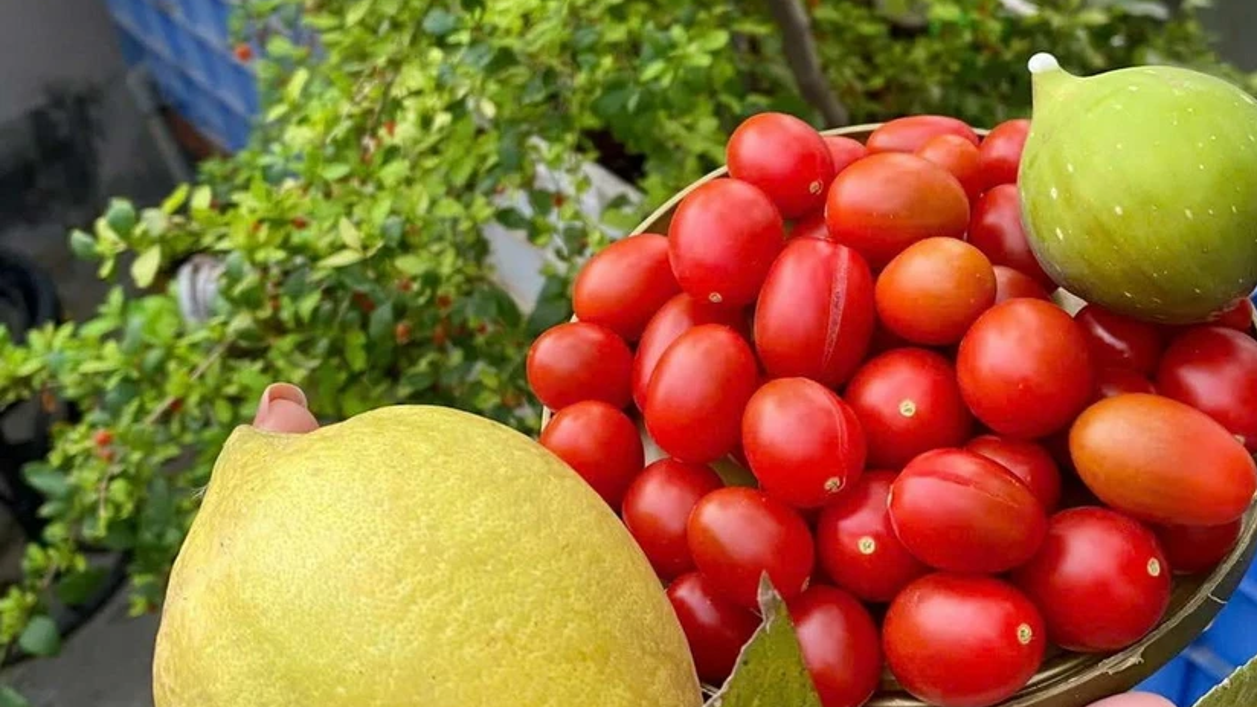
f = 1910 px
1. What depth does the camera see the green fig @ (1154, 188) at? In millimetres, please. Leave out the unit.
375
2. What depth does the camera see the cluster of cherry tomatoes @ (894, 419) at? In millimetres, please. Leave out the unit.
399
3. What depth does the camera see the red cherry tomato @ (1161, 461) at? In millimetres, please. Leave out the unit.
370
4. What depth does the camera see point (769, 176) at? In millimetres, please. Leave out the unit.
430
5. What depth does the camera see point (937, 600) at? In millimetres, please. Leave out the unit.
376
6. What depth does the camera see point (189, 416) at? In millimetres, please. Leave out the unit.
565
